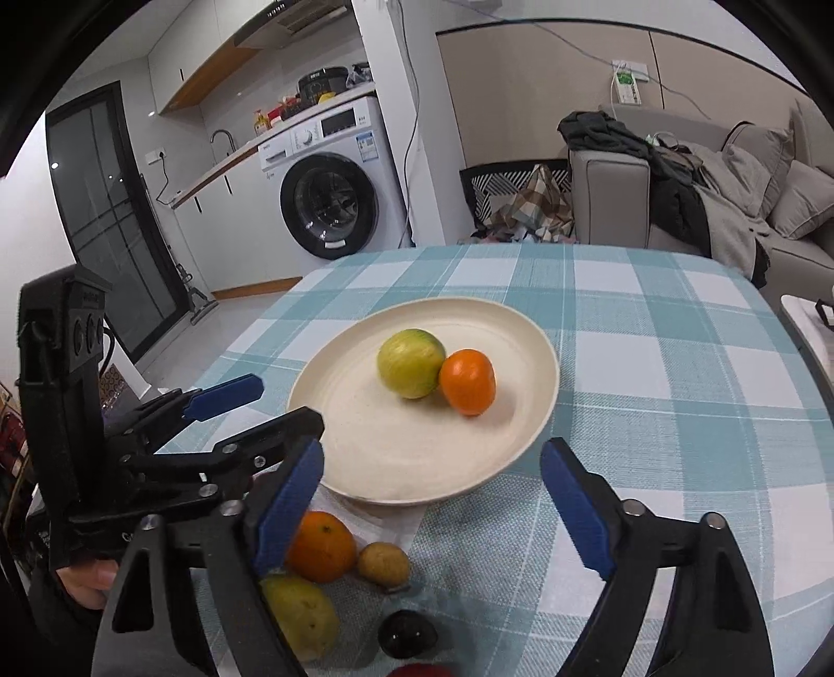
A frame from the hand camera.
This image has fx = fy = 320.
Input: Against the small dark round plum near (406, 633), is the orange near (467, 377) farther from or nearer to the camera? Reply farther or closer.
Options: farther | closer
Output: farther
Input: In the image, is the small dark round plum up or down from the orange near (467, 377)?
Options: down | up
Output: down
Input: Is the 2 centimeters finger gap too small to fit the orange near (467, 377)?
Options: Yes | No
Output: Yes
